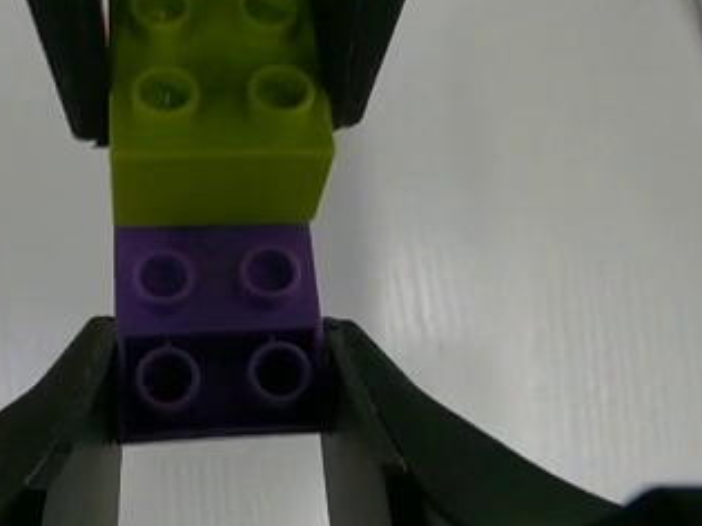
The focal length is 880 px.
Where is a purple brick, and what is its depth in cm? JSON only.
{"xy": [217, 302], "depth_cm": 13.5}
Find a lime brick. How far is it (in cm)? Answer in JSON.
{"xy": [221, 128], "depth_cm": 12.1}
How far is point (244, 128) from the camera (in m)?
0.12
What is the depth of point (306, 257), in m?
0.14
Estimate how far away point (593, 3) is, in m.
0.33
